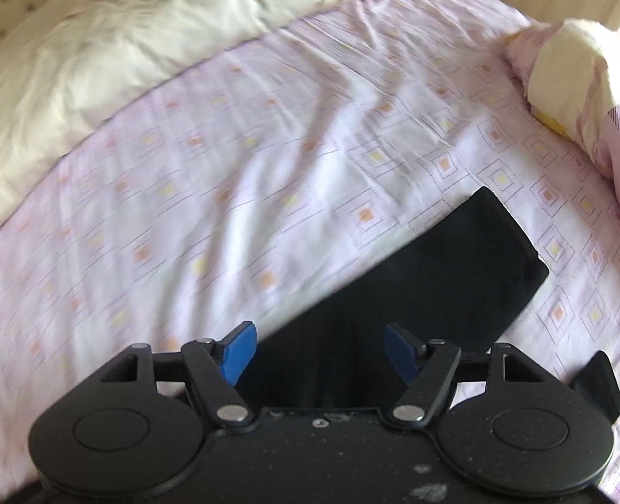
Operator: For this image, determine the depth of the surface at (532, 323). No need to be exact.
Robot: ~0.19 m
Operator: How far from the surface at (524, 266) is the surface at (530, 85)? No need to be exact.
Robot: ~0.22 m
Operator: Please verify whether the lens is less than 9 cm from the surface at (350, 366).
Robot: no
